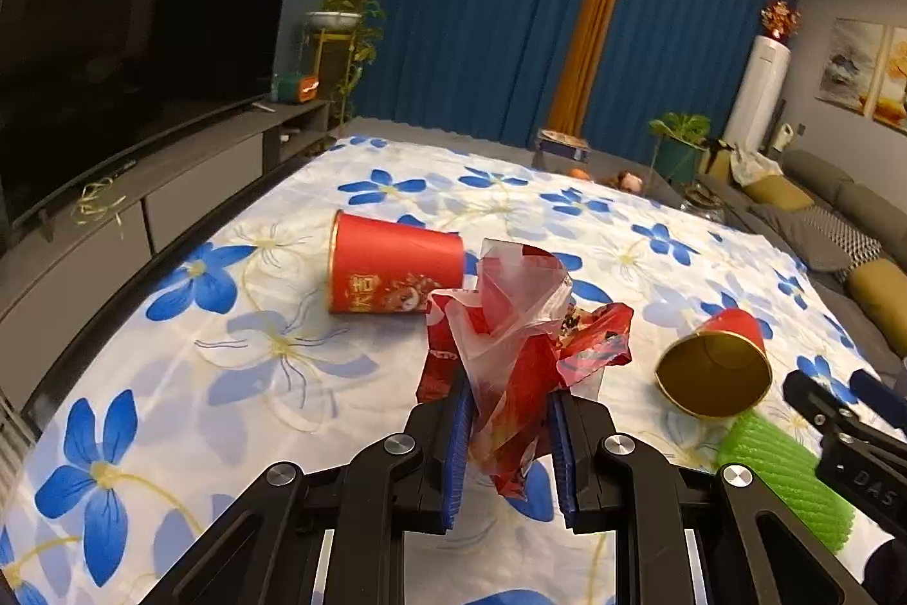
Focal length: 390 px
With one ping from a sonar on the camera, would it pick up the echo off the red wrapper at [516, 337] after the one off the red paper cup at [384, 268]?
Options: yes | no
no
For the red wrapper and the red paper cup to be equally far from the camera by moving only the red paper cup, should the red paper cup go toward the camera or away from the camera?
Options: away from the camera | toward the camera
toward the camera
